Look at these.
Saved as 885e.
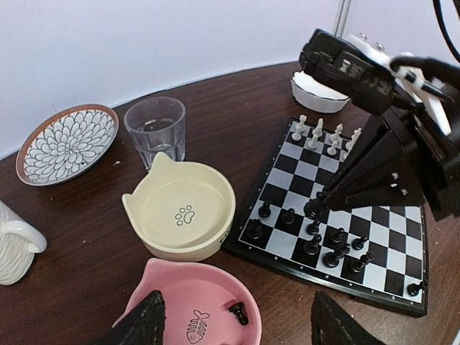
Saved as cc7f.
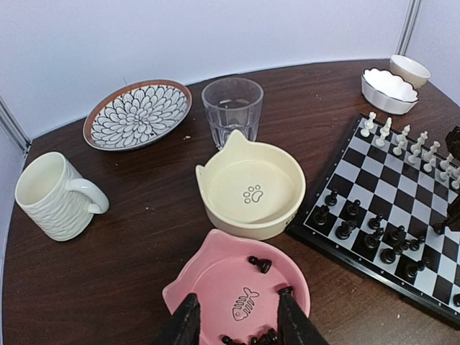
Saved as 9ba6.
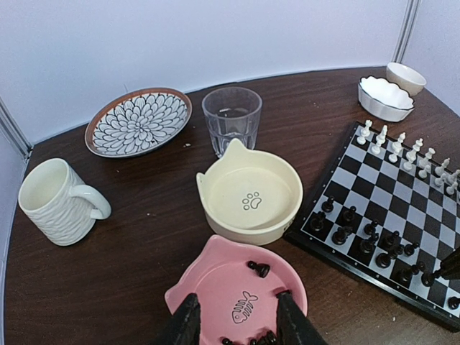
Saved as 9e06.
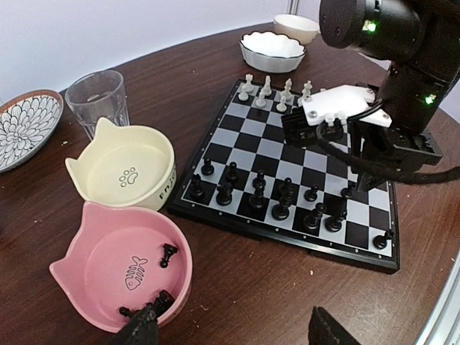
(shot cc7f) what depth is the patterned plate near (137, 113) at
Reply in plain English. I'd estimate 44.0 cm.
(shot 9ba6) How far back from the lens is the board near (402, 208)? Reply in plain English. Maybe 29.0 cm.
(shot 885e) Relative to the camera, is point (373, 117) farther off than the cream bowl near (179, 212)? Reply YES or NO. NO
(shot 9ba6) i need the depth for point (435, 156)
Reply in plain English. That's 37.9 cm.
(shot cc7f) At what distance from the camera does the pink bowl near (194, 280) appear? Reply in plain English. Depth: 23.4 cm.
